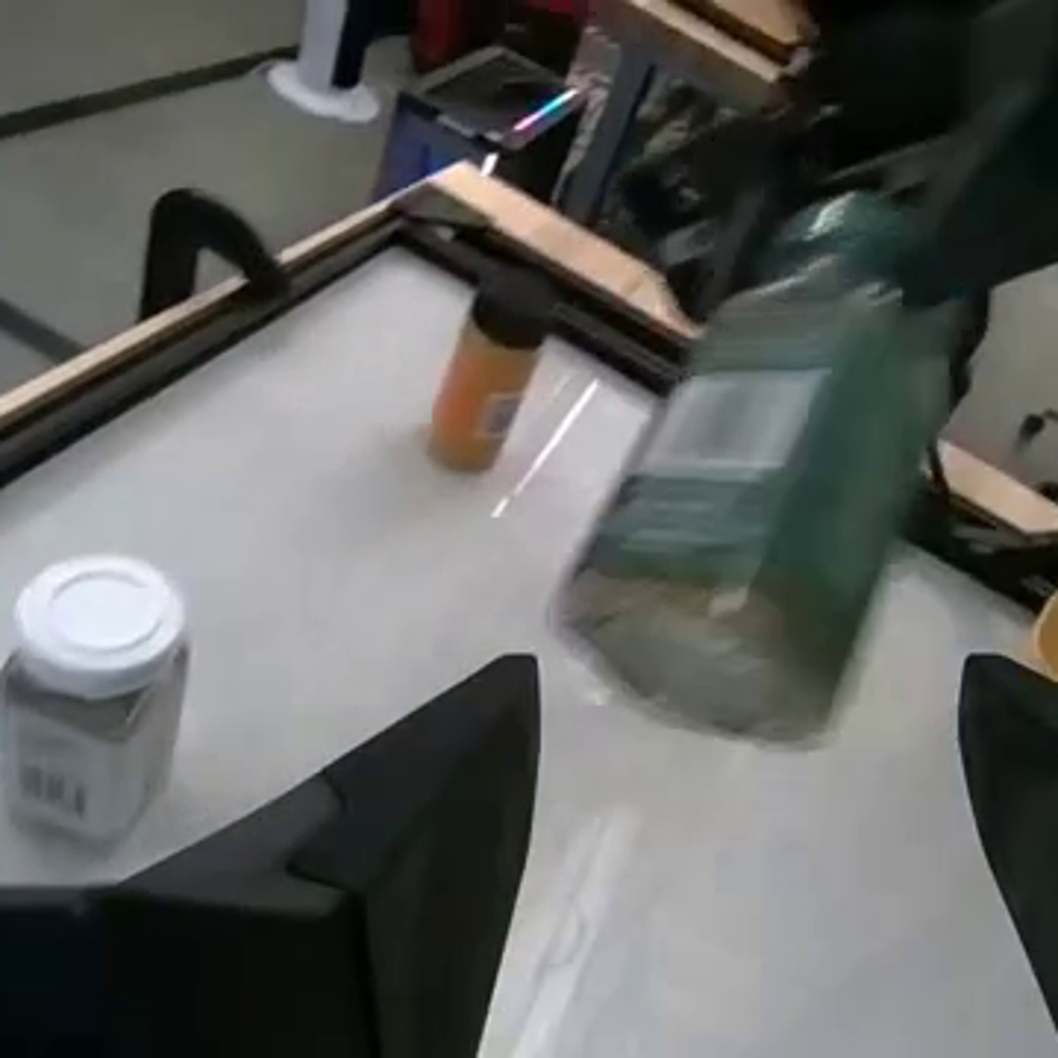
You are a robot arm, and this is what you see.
Q1. If this photo were rotated 180 degrees, would the lid at <101, 606> end up right of centre?
A. yes
B. no
A1. A.

Q2. Sweeping your gaze from the left side of the picture, which of the white-lidded jar at <89, 689> or the green-lidded jar at <736, 556> would you notice later?
A. the white-lidded jar
B. the green-lidded jar
A2. B.

Q3. Viewing this image upside down (turned, not mirrored), which side of the green-lidded jar at <736, 556> is the white-lidded jar at <89, 689> on, right or left?
A. left
B. right
A3. B.

Q4. Where would the lid at <101, 606> land, top or bottom, once the image is given a quarter-turn clockwise?
A. bottom
B. top
A4. B.

